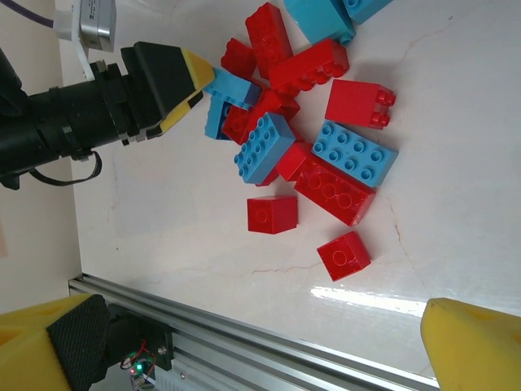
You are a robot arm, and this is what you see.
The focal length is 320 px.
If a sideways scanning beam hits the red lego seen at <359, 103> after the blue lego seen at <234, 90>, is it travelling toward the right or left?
right

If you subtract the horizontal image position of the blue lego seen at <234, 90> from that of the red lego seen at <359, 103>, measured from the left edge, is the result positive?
yes

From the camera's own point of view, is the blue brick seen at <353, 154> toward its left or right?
right

